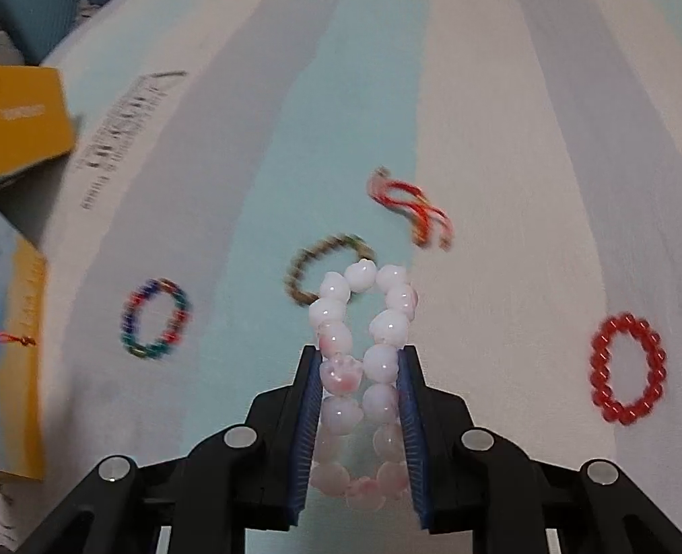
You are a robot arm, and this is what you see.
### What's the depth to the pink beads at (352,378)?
Maybe 11.5 cm.

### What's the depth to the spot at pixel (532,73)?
Maybe 40.9 cm.

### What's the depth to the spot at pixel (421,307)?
Maybe 28.4 cm.

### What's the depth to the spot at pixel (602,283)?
Maybe 27.0 cm.

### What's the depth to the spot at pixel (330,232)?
Maybe 32.7 cm.

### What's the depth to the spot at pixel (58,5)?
Maybe 73.2 cm.

